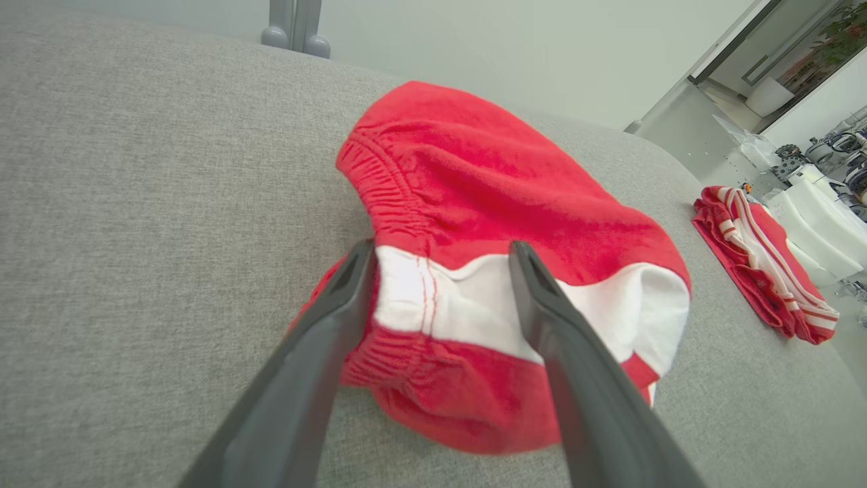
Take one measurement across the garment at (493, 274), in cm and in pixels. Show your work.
Physical size ≈ 12.9 cm
Edge pixels: (390, 415), (575, 163)
Apparent size = √((575 - 390)² + (415 - 163)²) = 313 px
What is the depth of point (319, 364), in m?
0.067
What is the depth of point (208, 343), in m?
0.122
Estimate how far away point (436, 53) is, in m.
0.632
